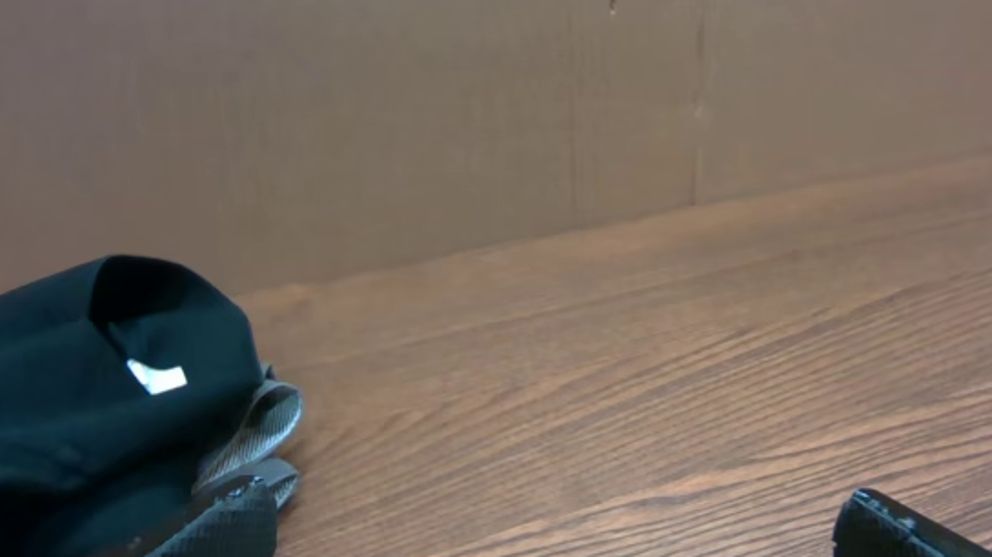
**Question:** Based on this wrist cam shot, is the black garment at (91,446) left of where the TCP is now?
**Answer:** Yes

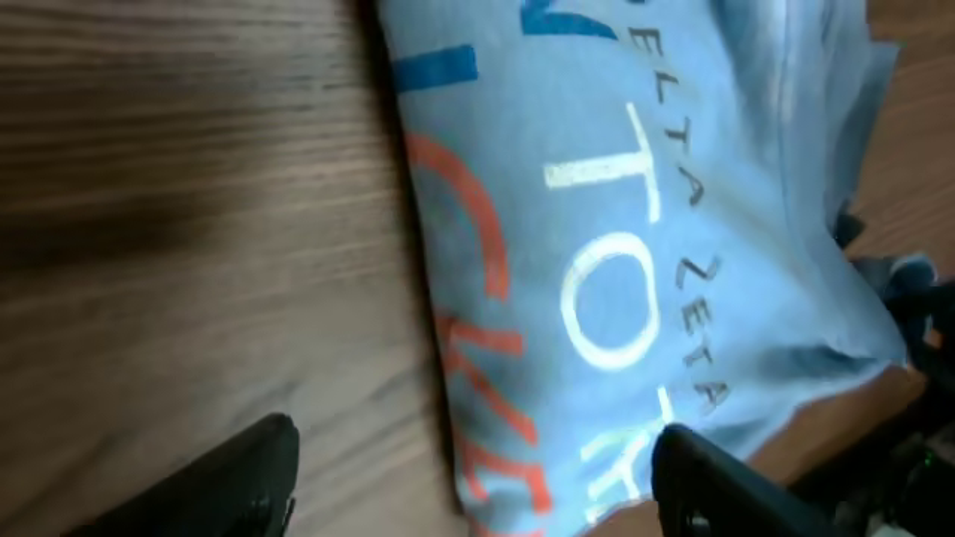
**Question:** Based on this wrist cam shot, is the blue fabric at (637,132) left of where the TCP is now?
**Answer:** No

